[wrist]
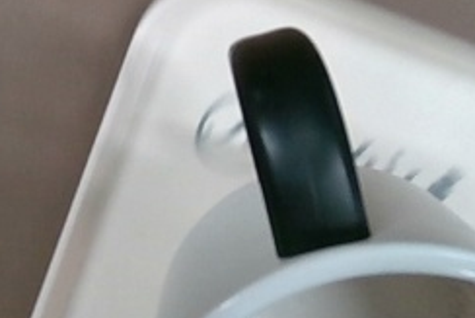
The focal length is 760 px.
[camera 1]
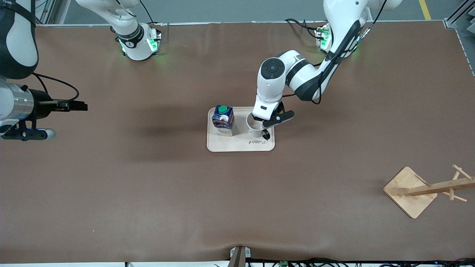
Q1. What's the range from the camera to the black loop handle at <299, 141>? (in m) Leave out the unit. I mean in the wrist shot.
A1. 0.11

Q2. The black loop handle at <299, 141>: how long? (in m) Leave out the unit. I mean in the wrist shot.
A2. 0.03

